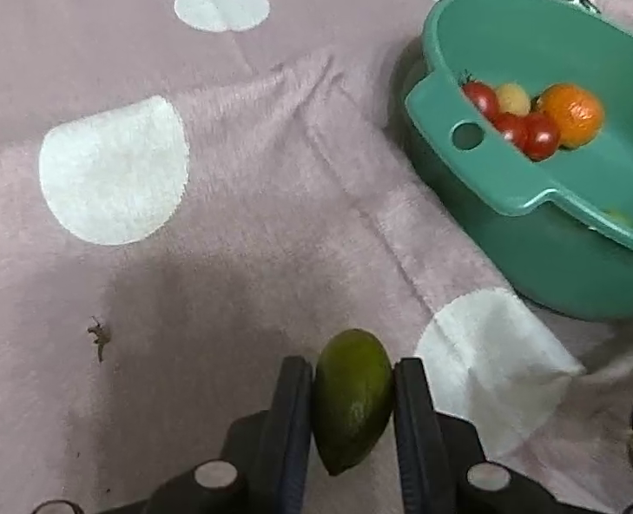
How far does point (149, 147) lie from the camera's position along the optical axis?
22.2cm

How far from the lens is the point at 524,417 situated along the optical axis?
0.169 meters

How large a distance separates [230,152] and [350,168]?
0.183 ft

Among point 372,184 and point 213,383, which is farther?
point 372,184

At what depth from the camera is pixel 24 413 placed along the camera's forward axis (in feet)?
0.545

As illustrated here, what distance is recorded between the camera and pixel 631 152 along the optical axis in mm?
305

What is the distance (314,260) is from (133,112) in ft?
0.336

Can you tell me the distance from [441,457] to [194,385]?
0.122 m

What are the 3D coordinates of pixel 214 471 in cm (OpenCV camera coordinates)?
(-1.7, 3.5, 8.2)

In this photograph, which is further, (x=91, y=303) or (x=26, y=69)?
(x=26, y=69)

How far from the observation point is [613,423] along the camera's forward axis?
16.4 centimetres

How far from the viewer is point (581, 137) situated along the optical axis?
293 mm

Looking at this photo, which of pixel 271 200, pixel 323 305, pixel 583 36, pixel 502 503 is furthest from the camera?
pixel 583 36

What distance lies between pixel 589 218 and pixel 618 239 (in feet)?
0.045

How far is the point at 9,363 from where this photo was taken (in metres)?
0.175

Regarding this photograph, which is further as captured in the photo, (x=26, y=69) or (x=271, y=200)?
(x=26, y=69)

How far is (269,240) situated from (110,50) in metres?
0.171

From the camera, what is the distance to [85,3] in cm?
31.1

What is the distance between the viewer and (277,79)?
0.245m

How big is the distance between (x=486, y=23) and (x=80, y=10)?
10.37 inches

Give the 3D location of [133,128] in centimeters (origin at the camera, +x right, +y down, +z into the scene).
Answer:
(-8.0, -5.5, 21.7)

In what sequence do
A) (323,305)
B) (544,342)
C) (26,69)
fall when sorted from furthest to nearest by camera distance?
(26,69), (323,305), (544,342)

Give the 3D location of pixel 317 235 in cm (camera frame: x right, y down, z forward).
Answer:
(0.0, -0.9, 22.1)
